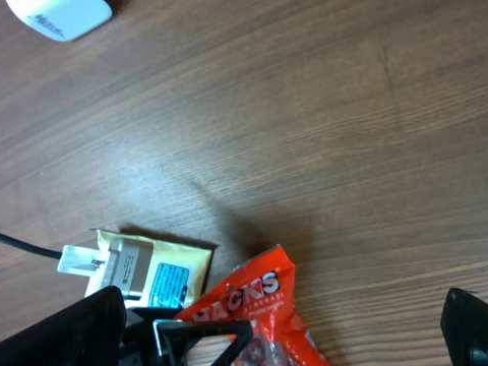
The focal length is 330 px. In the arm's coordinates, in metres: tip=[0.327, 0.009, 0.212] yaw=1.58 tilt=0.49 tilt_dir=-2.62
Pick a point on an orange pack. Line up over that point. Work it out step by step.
Orange pack: at (251, 296)
Spot straight below the gripper: (344, 218)
Offset right in the image ~ -0.077 m
Offset up in the image ~ -0.068 m
Image right, in the arm's axes = (cos(yaw), sin(yaw)) = (cos(1.58), sin(1.58)) = (-0.009, 1.000)
Image up, in the arm's axes = (-sin(yaw), cos(yaw)) = (-1.000, -0.009)
Move = offset right * image right + offset up * image up = -0.077 * (-0.009, 1.000) + (-0.068) * (-1.000, -0.009) = (0.069, -0.076) m
Target = tip + move = (0.327, 0.009) + (0.069, -0.076) = (0.396, -0.067) m
Length of the move = sqrt(0.069**2 + (-0.076)**2) = 0.103 m
Already lined up (within 0.02 m)? 0.103 >= 0.02, so no
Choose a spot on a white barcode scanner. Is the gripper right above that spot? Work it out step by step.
White barcode scanner: at (64, 19)
Spot straight below the gripper: (344, 218)
Offset right in the image ~ -0.305 m
Offset up in the image ~ 0.211 m
Image right, in the arm's axes = (cos(yaw), sin(yaw)) = (cos(1.58), sin(1.58)) = (-0.009, 1.000)
Image up, in the arm's axes = (-sin(yaw), cos(yaw)) = (-1.000, -0.009)
Move = offset right * image right + offset up * image up = -0.305 * (-0.009, 1.000) + 0.211 * (-1.000, -0.009) = (-0.208, -0.307) m
Target = tip + move = (0.327, 0.009) + (-0.208, -0.307) = (0.119, -0.298) m
Length of the move = sqrt((-0.208)**2 + (-0.307)**2) = 0.371 m
Lined up (within 0.02 m)? 0.371 >= 0.02, so no
